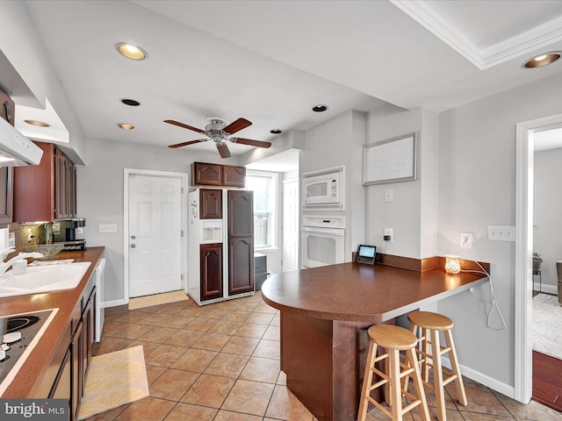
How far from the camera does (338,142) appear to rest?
2908 millimetres

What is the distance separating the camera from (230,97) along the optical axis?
249 cm

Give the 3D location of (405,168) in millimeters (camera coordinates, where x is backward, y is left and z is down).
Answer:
(-2408, -1116, -375)

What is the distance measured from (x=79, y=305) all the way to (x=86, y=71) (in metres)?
1.68

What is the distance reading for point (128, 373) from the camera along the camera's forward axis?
2287mm

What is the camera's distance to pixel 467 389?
2.04 meters

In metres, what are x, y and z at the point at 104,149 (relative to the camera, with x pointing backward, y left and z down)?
(-3.87, 2.54, -0.88)

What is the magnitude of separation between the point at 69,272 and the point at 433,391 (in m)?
2.97

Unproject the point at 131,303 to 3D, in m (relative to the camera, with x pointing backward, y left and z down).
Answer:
(-4.00, 2.23, 1.38)

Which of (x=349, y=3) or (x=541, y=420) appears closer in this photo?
(x=349, y=3)

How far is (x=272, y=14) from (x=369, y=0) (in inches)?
16.5

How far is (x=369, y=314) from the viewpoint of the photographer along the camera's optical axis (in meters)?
1.33

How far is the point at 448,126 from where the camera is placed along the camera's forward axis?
234 cm

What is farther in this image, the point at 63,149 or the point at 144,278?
the point at 144,278

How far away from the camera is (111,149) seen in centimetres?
391

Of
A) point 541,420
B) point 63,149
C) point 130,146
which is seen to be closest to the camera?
point 541,420

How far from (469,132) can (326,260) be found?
1.78 m

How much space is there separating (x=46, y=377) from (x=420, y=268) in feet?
7.96

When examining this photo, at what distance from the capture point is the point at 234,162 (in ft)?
16.2

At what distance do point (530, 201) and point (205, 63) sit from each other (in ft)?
8.32

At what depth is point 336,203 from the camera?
112 inches

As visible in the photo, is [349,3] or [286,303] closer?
[349,3]

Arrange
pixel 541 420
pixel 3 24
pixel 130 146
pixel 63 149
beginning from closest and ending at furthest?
pixel 3 24
pixel 541 420
pixel 63 149
pixel 130 146
